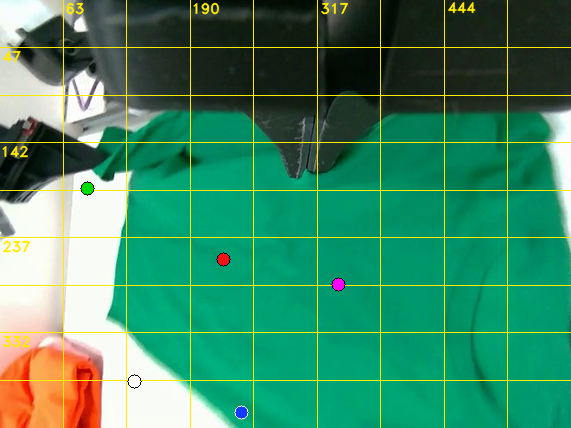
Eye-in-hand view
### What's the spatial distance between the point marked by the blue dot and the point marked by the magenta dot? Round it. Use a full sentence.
The distance of the point marked by the blue dot from the point marked by the magenta dot is about 7 in.

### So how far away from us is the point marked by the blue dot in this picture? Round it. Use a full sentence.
The range from the camera to the point marked by the blue dot is 14 in.

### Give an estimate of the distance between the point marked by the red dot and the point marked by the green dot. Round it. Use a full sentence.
From the point marked by the red dot to the point marked by the green dot it is 17 in.

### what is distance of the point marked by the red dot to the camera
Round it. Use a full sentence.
The camera sees the point marked by the red dot at a depth of 16 in.

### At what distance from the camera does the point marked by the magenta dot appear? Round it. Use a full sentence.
The point marked by the magenta dot has a depth from the camera of 12 in.

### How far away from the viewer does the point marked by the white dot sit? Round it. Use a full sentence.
The depth of the point marked by the white dot is 20 in.

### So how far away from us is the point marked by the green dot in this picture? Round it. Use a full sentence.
In this image, the depth of the point marked by the green dot is roughly 26 in.

